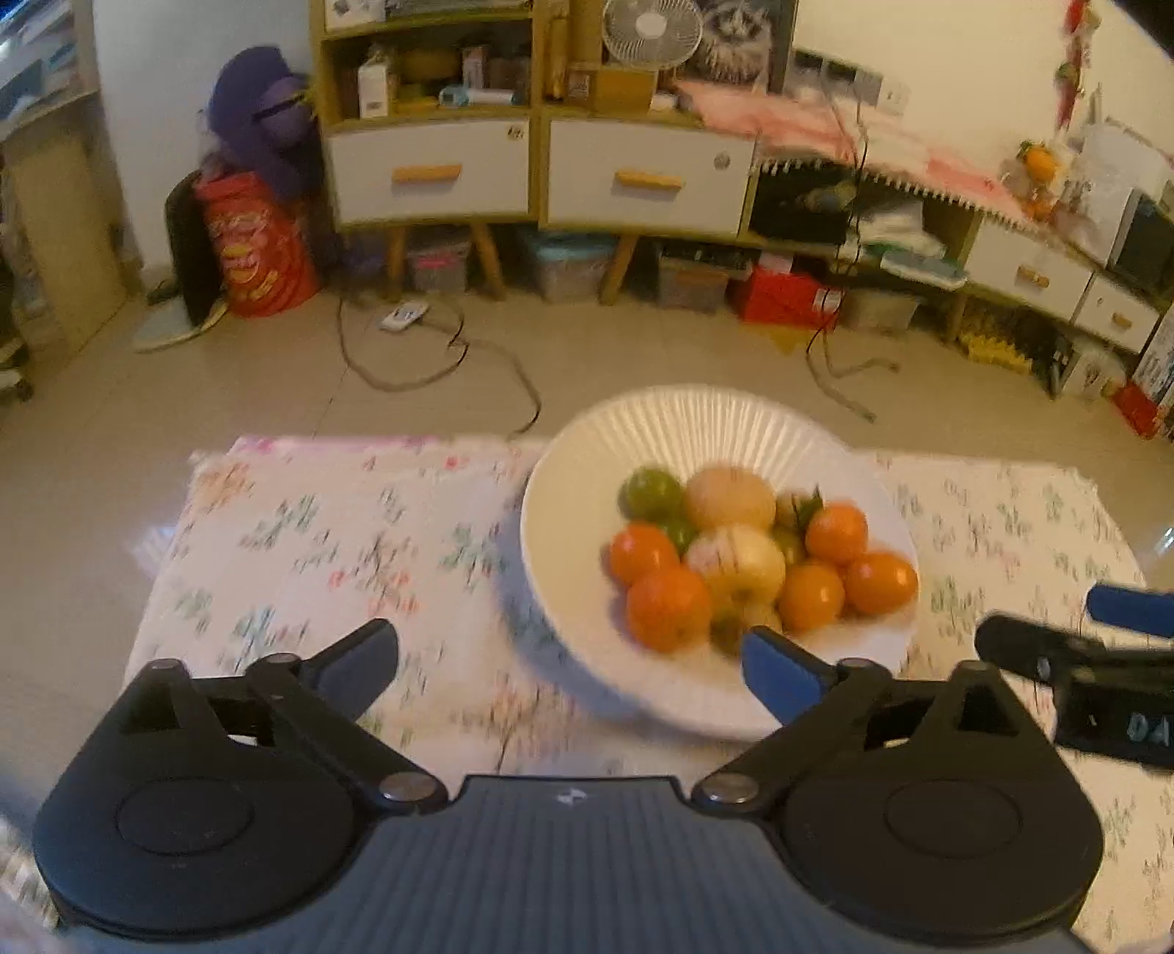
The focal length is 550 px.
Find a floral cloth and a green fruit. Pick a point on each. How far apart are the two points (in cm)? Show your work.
Floral cloth: at (299, 541), depth ~ 28.7 cm
Green fruit: at (654, 494), depth ~ 28.0 cm
Offset in the image plane ~ 20.0 cm
Depth offset = 28.7 - 28.0 = 0.7 cm
Straight-line distance = sqrt(offset in the image plane**2 + depth offset**2) = sqrt(20.0**2 + 0.7**2) = 20.0 cm
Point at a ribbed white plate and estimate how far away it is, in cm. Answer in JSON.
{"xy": [674, 428], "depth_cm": 32.0}
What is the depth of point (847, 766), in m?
0.059
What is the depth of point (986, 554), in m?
0.302
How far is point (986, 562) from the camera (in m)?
0.297
